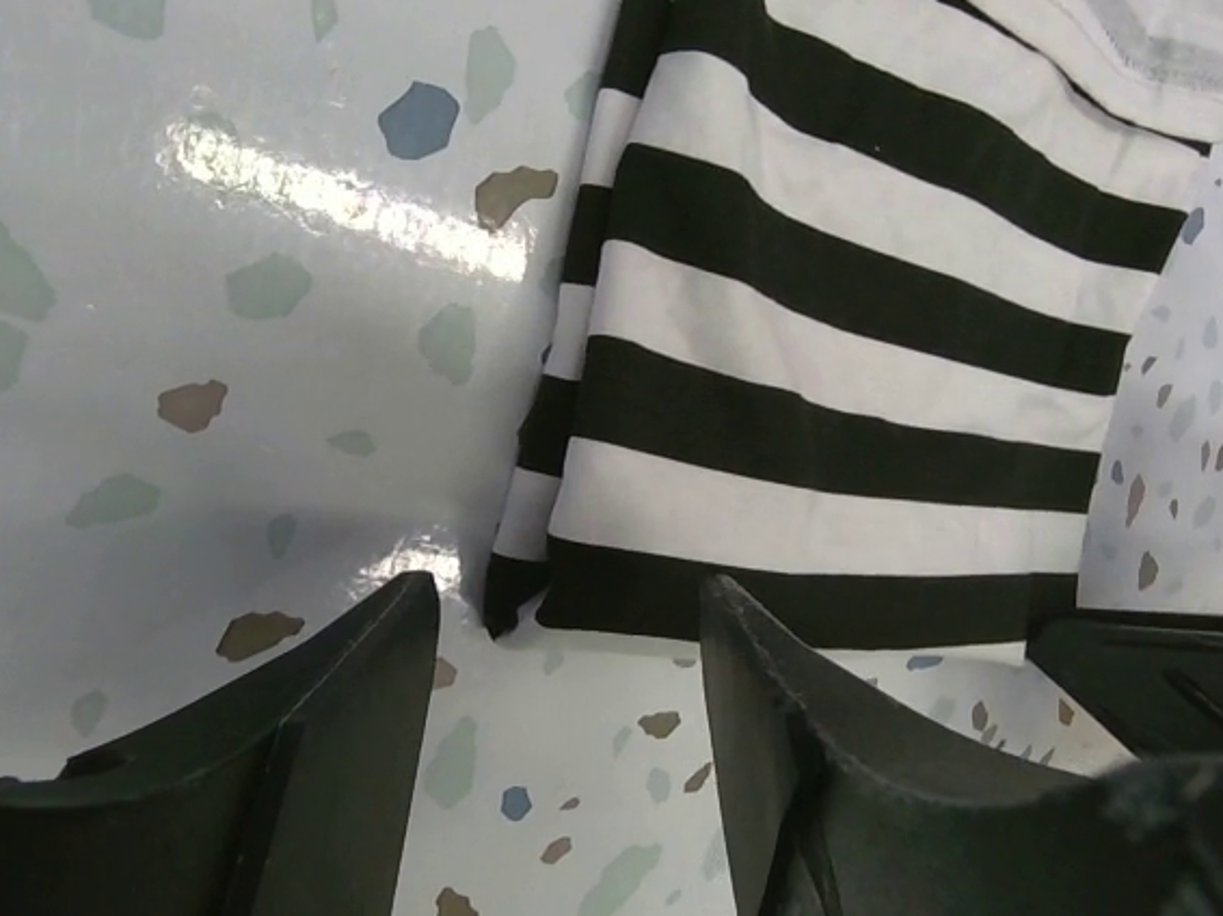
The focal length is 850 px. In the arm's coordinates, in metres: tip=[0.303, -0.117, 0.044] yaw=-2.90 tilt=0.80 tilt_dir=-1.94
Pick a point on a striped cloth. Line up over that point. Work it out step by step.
Striped cloth: pixel (893, 158)
Where the gripper would land: (489, 539)
Gap right in the picture ~ 0.096 m
Gap up in the picture ~ 0.081 m
Picture right, in the arm's axes = (cos(yaw), sin(yaw)) = (cos(-2.90), sin(-2.90)) = (-0.971, -0.239)
Picture up, in the arm's axes = (-sin(yaw), cos(yaw)) = (0.239, -0.971)
Move = gap right * picture right + gap up * picture up = 0.096 * (-0.971, -0.239) + 0.081 * (0.239, -0.971) = (-0.074, -0.102) m
Target = tip + move = (0.303, -0.117) + (-0.074, -0.102) = (0.229, -0.219) m
Distance to move = sqrt((-0.074)**2 + (-0.102)**2) = 0.126 m
Lined up already (within 0.02 m)? 0.126 >= 0.02, so no
